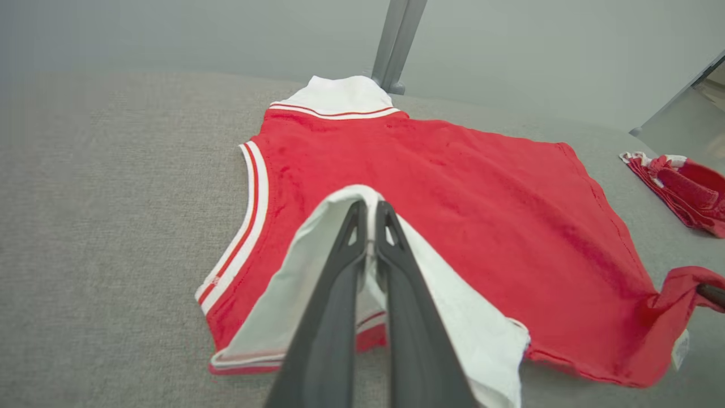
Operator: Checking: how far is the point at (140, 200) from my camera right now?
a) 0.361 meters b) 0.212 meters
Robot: b) 0.212 meters
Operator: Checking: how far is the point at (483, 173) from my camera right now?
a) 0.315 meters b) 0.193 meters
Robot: a) 0.315 meters
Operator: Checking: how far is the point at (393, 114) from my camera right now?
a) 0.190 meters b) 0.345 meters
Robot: b) 0.345 meters
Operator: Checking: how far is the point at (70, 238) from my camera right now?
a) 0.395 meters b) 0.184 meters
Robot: b) 0.184 meters
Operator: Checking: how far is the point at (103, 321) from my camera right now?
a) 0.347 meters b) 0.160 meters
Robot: b) 0.160 meters
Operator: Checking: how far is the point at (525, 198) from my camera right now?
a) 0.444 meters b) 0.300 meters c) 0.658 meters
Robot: b) 0.300 meters
